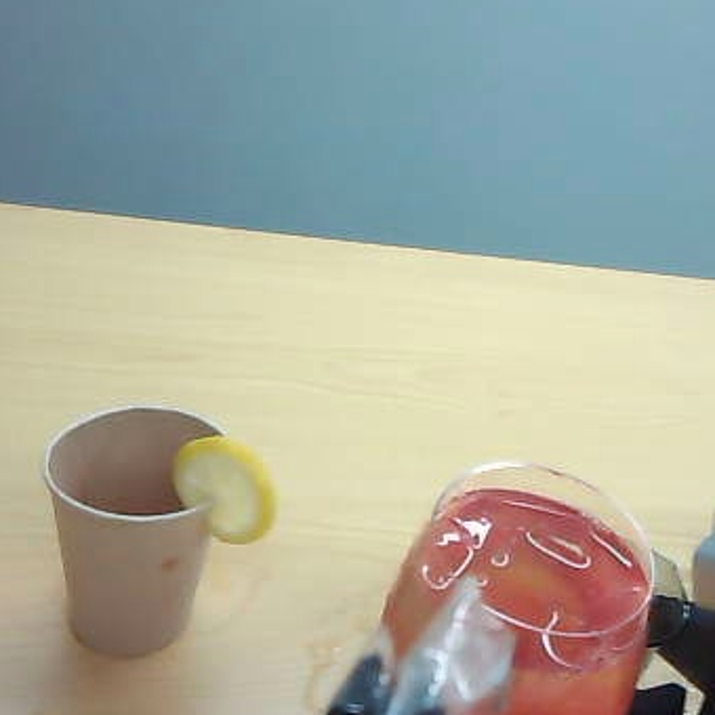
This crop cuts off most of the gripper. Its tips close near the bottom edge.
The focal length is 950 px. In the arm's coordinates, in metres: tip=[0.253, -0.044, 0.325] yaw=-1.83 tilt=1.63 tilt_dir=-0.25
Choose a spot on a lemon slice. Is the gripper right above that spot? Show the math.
Lemon slice: at (228, 488)
Where the gripper would land: below the image
Offset right in the image ≈ -0.067 m
Offset up in the image ≈ 0.252 m
Image right, in the arm's axes = (cos(yaw), sin(yaw)) = (cos(-1.83), sin(-1.83)) = (-0.256, -0.967)
Image up, in the arm's axes = (-sin(yaw), cos(yaw)) = (0.967, -0.256)
Move = offset right × image right + offset up × image up = -0.067 × (-0.256, -0.967) + 0.252 × (0.967, -0.256) = (0.261, 0.000) m
Target = tip + move = (0.253, -0.044) + (0.261, 0.000) = (0.514, -0.044) m
Distance to move = √(0.261² + 0.000²) = 0.261 m
Lined up (within 0.02 m)? 0.261 ≥ 0.02, so no
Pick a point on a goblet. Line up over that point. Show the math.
Goblet: at (528, 648)
Where the gripper would land: below the image
Offset right in the image ≈ 0.040 m
Offset up in the image ≈ 0.116 m
Image right, in the arm's axes = (cos(yaw), sin(yaw)) = (cos(-1.83), sin(-1.83)) = (-0.256, -0.967)
Image up, in the arm's axes = (-sin(yaw), cos(yaw)) = (0.967, -0.256)
Move = offset right × image right + offset up × image up = 0.040 × (-0.256, -0.967) + 0.116 × (0.967, -0.256) = (0.102, -0.068) m
Target = tip + move = (0.253, -0.044) + (0.102, -0.068) = (0.355, -0.112) m
Distance to move = √(0.102² + (-0.068)²) = 0.123 m
Lined up already (within 0.02 m)? 0.123 ≥ 0.02, so no
